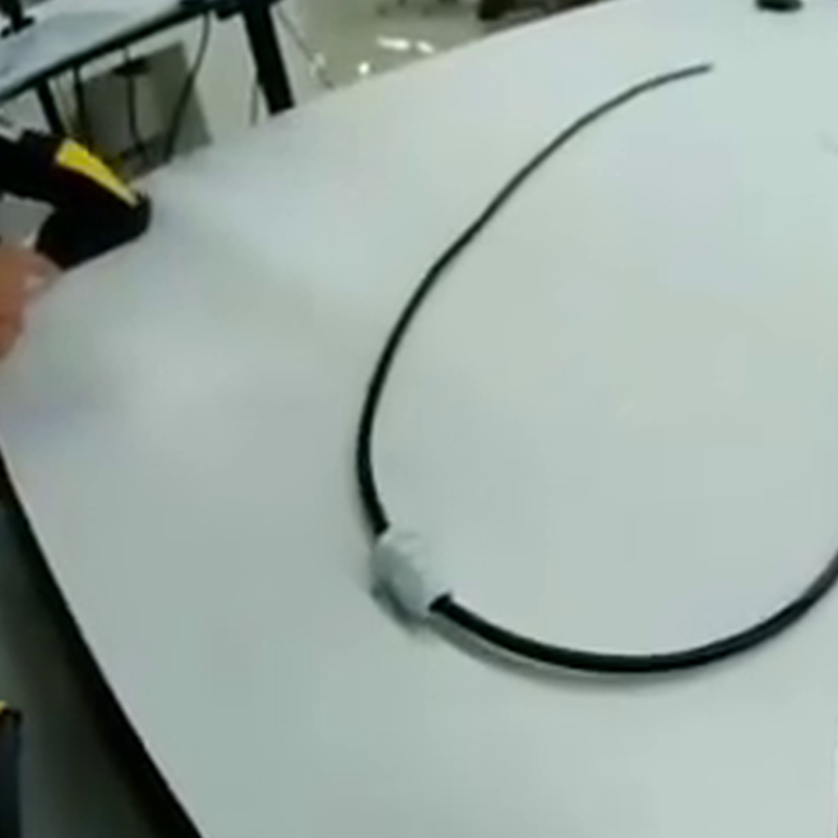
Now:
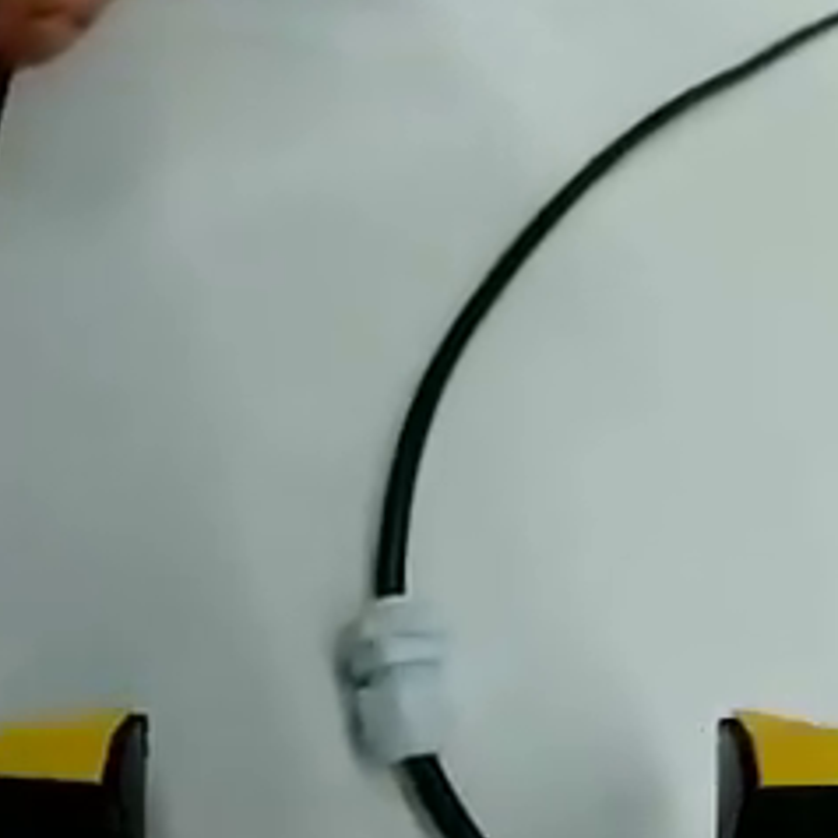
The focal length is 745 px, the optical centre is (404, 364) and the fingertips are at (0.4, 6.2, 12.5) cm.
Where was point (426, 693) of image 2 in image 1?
[428, 562]
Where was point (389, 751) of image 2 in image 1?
[421, 605]
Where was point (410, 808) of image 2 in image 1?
[448, 638]
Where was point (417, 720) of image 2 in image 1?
[429, 577]
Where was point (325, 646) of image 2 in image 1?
[358, 583]
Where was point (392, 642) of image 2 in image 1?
[396, 545]
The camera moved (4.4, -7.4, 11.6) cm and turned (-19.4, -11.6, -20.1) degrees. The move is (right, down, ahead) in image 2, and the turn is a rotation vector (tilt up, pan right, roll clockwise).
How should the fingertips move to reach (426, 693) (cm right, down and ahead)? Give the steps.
Match in image 1: (428, 562)
Lens distortion: noticeable, but triangulation still works here
With the camera's turn undone = (428, 562) rotated by (19.4, 11.6, 20.1) degrees = (551, 333)
Shift in y = 333 - 693 = -360 px
Pixels from centre = 333 - 364 = -31 px
Depth = (focal length * move down - pixels from centre * move ahead) / shift = (745 * (-7.4) - (-31) * 11.6) / (-360) = (-5513 - (-359.6)) / (-360) = -5153.4 / (-360) = 14.3 cm
Right of the camera ~ 0.5 cm
Down from the camera ~ 6.8 cm
From the fingertips = (right, down, depth) - fingertips = (0.5, 6.8, 14.3) - (0.4, 6.2, 12.5) = (0.1, 0.6, 1.8) cm
If I closed now, would that point be between the fingertips? no
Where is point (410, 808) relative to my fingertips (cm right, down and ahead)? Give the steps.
Match in image 1: (448, 638)
Lens distortion: too large to triangulate
Estimated depth ~ 13.6 cm
Right of the camera ~ 0.1 cm
Down from the camera ~ 9.3 cm
From the fingertips = (right, down, depth) - fingertips = (0.1, 9.3, 13.6) - (0.4, 6.2, 12.5) = (-0.3, 3.1, 1.1) cm
If I closed now, would that point be between the fingertips? no
